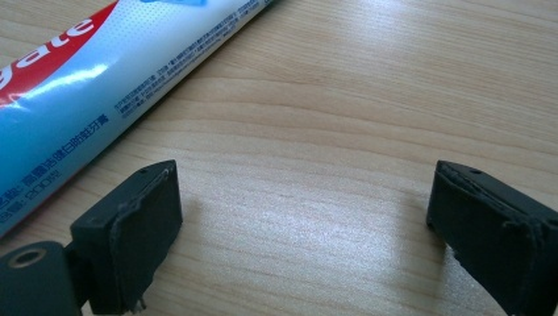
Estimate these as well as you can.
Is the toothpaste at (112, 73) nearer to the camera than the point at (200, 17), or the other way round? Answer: The toothpaste at (112, 73) is closer.
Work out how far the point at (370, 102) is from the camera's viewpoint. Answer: Around 12.7 centimetres.
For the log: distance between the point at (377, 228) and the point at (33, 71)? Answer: Roughly 12.5 centimetres in a straight line.
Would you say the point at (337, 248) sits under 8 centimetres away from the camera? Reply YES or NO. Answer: NO
